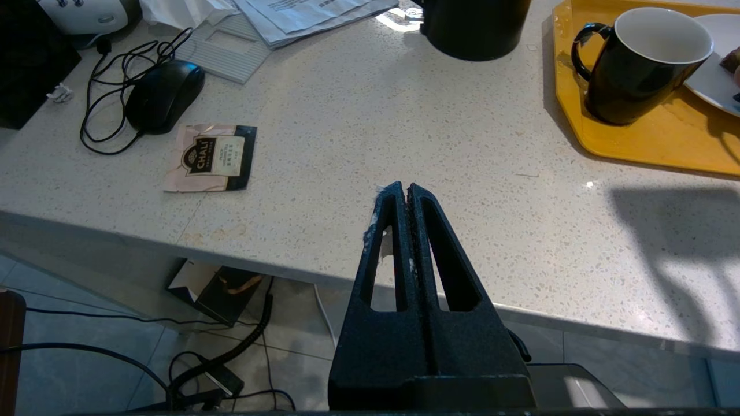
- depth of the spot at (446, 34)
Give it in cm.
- Approx. 49.5 cm.
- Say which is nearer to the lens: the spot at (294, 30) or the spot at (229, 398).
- The spot at (294, 30).
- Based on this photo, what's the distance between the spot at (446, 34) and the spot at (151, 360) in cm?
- Approx. 129.8 cm.
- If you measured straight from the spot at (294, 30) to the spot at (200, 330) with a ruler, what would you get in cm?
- Approx. 108.0 cm.
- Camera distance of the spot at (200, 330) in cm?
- Approx. 124.8 cm.
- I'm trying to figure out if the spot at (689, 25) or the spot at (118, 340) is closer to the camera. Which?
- The spot at (689, 25).
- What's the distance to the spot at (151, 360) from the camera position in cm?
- Approx. 120.2 cm.
